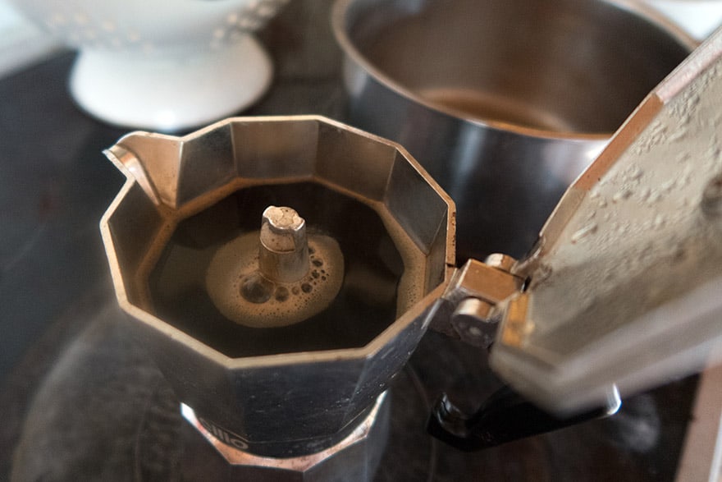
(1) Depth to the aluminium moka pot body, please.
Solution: Estimated at 24.3 cm.
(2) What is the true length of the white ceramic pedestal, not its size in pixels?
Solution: I'd guess 9.5 cm.
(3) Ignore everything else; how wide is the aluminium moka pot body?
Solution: Maybe 10.0 cm.
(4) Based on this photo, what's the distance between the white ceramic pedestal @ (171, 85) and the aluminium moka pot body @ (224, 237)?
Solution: I'd say 17.2 cm.
